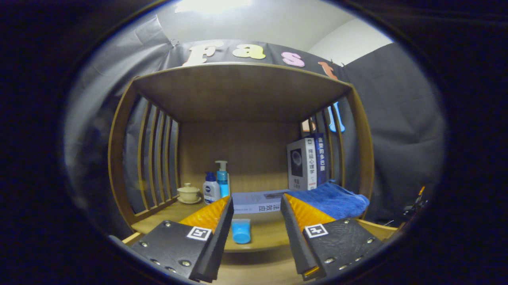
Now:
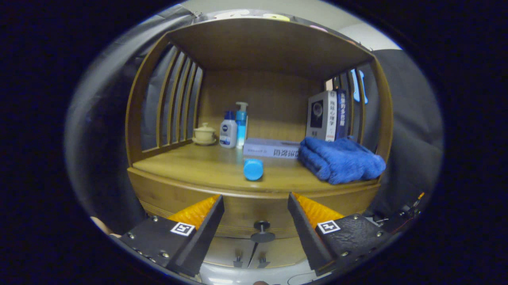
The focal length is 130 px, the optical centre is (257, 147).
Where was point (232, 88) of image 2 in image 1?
[210, 142]
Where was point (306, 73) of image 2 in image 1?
[281, 118]
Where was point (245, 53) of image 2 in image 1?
[218, 105]
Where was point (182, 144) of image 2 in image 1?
[169, 203]
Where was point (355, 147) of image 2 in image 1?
[338, 190]
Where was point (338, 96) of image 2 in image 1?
[315, 142]
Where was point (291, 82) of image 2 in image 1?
[267, 130]
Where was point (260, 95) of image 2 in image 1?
[237, 147]
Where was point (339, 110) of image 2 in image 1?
[318, 156]
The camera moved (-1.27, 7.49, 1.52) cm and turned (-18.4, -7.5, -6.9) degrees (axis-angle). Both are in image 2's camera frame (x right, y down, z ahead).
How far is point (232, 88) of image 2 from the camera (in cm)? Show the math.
In image 1: (210, 142)
Lens distortion: too large to triangulate
Estimated depth ≈ 47.7 cm
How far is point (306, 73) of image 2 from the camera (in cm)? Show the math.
In image 1: (281, 118)
Lens distortion: too large to triangulate
Estimated depth ≈ 43.0 cm
